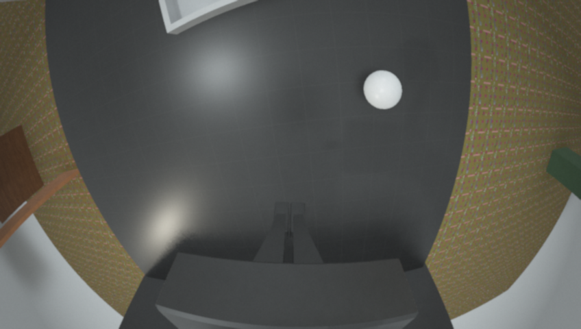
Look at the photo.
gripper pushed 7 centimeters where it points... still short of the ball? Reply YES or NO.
YES.
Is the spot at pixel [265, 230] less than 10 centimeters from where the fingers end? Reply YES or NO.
NO.
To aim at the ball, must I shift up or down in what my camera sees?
Up.
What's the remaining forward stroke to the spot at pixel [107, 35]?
Approx. 15.3 centimeters.
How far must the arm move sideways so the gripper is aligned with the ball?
Right by 9.5 centimeters.
